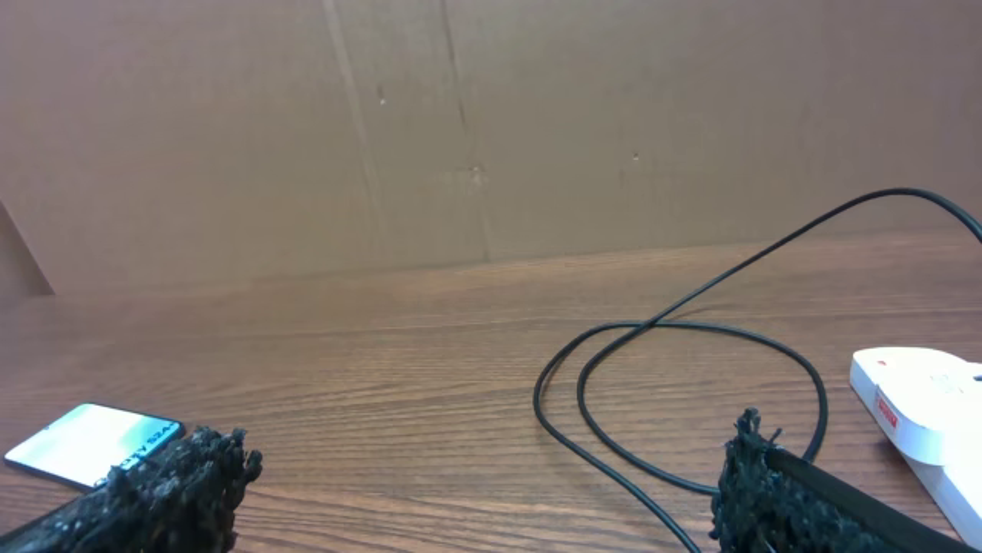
<question>Which way is the white adapter at (915, 384) from the gripper, left or right?</question>
<answer>right</answer>
<question>Going 0.3 meters along the direction the fingers point: short of the white adapter at (915, 384) still?</question>
<answer>nope</answer>
